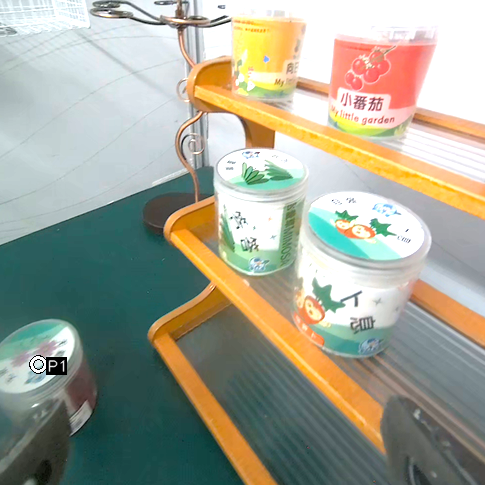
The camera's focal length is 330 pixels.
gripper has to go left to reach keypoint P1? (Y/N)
Y
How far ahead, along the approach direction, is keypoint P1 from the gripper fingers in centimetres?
17.0 centimeters
